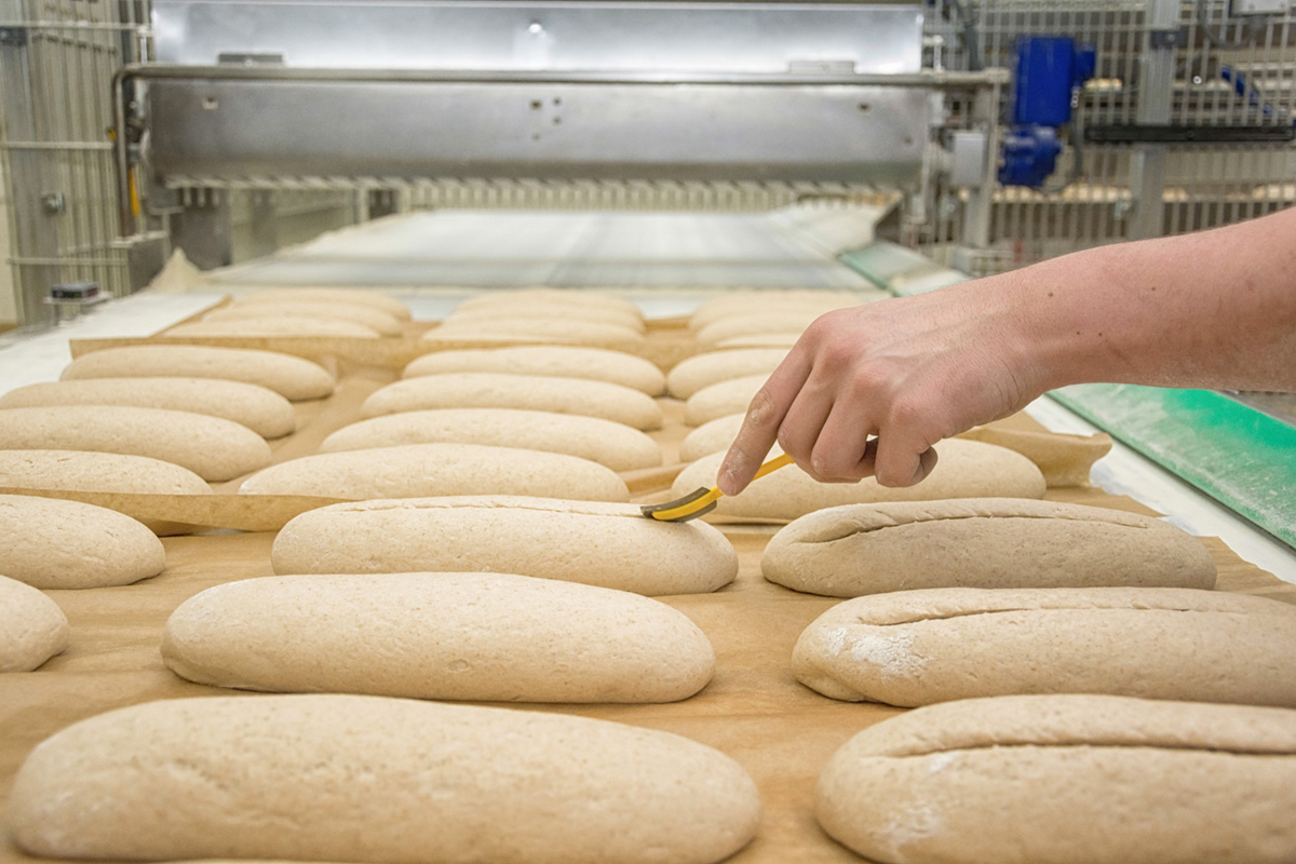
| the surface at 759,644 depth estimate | 110.8 cm. |
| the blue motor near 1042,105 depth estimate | 278.9 cm. |
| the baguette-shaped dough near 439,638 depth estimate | 101.1 cm. |
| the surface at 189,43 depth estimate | 265.6 cm. |
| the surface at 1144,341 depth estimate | 96.7 cm. |
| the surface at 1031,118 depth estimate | 280.0 cm. |
